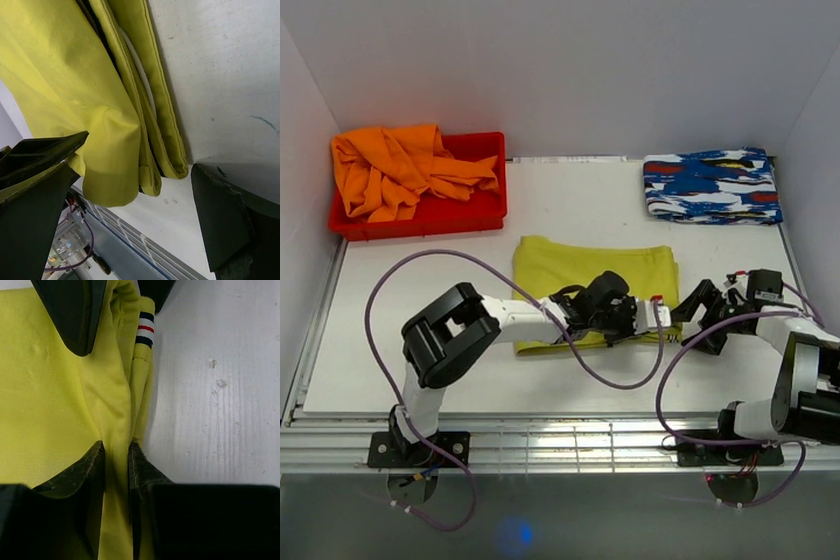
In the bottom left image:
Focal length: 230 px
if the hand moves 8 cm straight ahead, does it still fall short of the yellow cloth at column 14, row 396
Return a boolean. False
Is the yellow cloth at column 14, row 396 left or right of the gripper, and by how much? Looks like 7 cm to the left.
